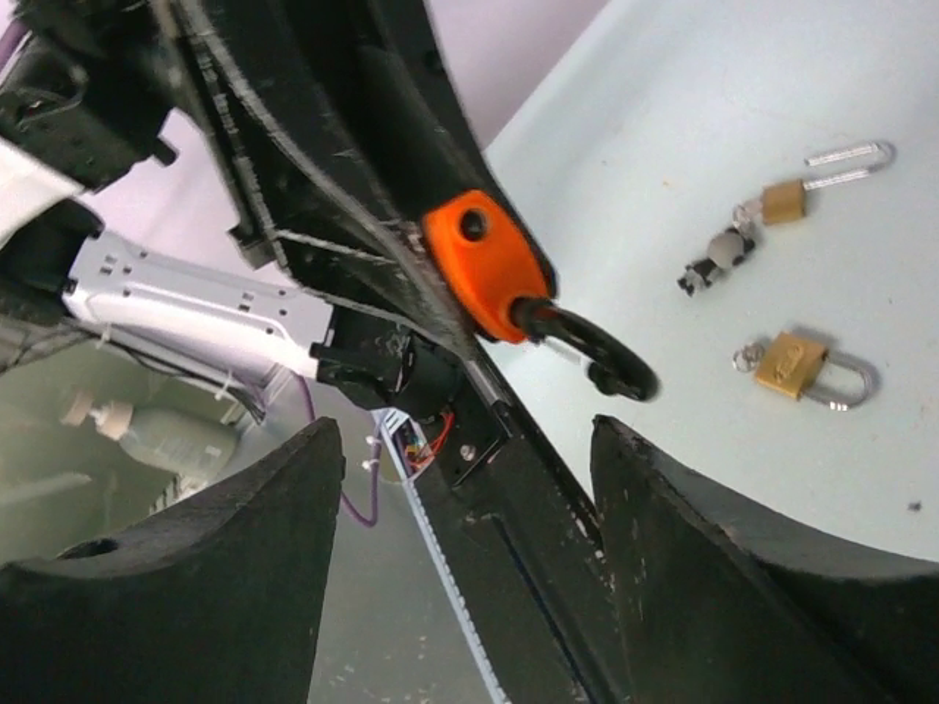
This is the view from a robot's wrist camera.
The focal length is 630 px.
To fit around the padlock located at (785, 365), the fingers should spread 37 mm.
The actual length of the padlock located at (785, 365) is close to 78 mm.
